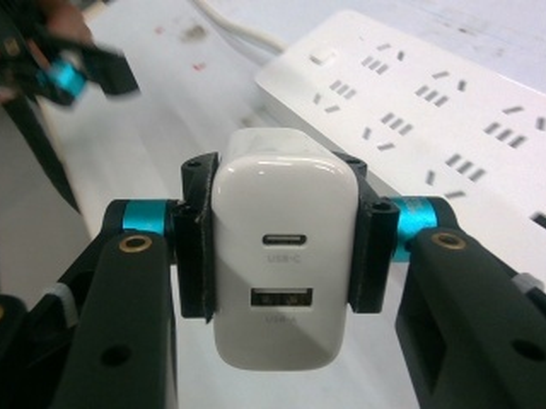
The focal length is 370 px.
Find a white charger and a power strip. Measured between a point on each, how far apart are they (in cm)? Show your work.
White charger: at (284, 200), depth ≈ 8.4 cm
Power strip: at (463, 138), depth ≈ 18.1 cm
Gap in the image plane ≈ 10.4 cm
Depth gap = 18.1 - 8.4 = 9.7 cm
Distance = √(gap in the image plane² + depth gap²) = √(10.4² + 9.7²) = 14.2 cm
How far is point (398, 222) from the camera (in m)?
0.09
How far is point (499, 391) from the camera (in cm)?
4.6
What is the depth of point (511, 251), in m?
0.15
